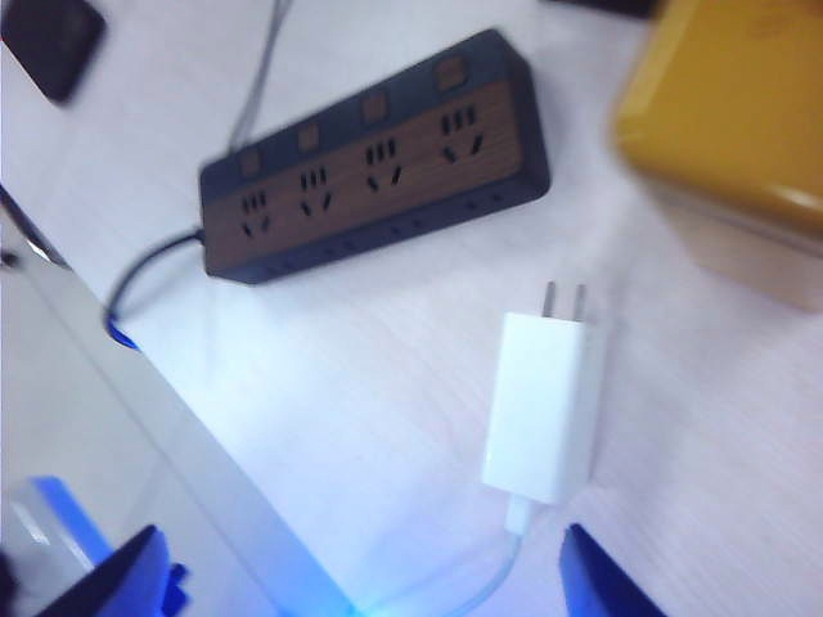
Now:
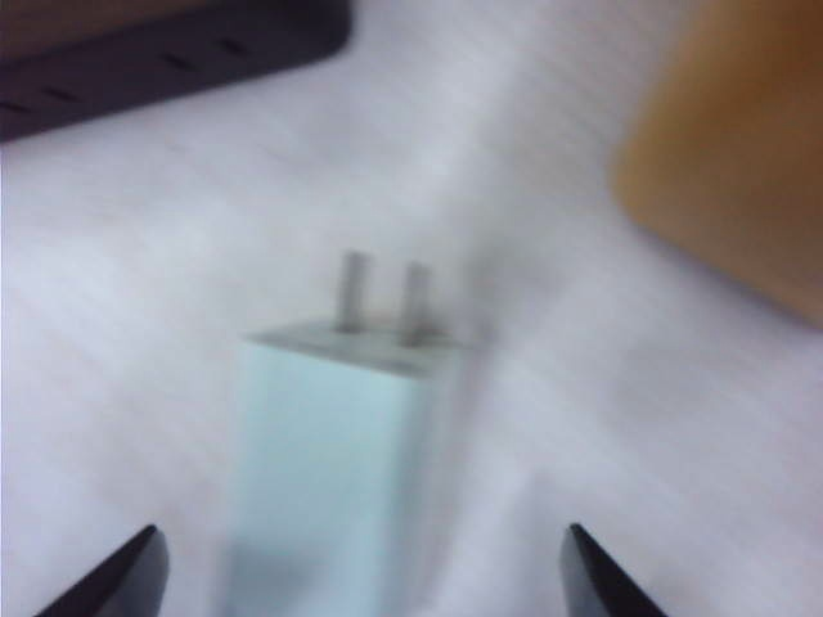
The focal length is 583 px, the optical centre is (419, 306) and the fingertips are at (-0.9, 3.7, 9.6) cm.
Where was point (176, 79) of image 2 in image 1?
[470, 212]
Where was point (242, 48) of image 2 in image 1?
[500, 198]
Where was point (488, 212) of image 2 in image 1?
[619, 263]
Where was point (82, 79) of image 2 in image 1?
[431, 215]
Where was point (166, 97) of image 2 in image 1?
[463, 221]
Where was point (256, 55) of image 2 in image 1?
[505, 200]
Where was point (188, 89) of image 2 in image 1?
[473, 216]
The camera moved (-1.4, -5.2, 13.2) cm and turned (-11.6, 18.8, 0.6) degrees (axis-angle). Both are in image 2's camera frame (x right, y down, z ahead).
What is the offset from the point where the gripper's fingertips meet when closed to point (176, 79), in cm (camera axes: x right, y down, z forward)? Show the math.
In image 1: (470, 212)
Lens distortion: small
Without the rotation = (470, 212) rotated by (11.6, -18.8, -0.6) degrees = (271, 80)
Shift in x = 271 - 176 = 95 px
Pixels from centre = 271 - 419 = -148 px
Depth = (focal length * move right - pixels from centre * move ahead) / shift = (583 * (-1.4) - (-148) * 13.2) / 95 = (-816.2 - (-1953.6)) / 95 = 1137.4 / 95 = 12.0 cm
Right of the camera = (x - centre x) * depth / focal length = (176 - 419) * 12.0 / 583 = -5.0 cm
Down from the camera = (y - centre y) * depth / focal length = (79 - 306) * 12.0 / 583 = -4.7 cm
Offset = (right, down, depth) - fingertips = (-5.0, -4.7, 12.0) - (-0.9, 3.7, 9.6) = (-4.1, -8.4, 2.4) cm
Between the fingers? no
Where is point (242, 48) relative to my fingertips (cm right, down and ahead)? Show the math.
In image 1: (500, 198)
Lens distortion: small
Without the rotation = (500, 198) rotated by (11.6, -18.8, -0.6) degrees = (303, 67)
Shift in x = 303 - 242 = 61 px
Pixels from centre = 303 - 419 = -116 px
Depth = (focal length * move right - pixels from centre * move ahead) / shift = (583 * (-1.4) - (-116) * 13.2) / 61 = (-816.2 - (-1531.2)) / 61 = 715 / 61 = 11.7 cm
Right of the camera = (x - centre x) * depth / focal length = (242 - 419) * 11.7 / 583 = -3.6 cm
Down from the camera = (y - centre y) * depth / focal length = (48 - 306) * 11.7 / 583 = -5.2 cm
Offset = (right, down, depth) - fingertips = (-3.6, -5.2, 11.7) - (-0.9, 3.7, 9.6) = (-2.7, -8.9, 2.1) cm
Between the fingers? no
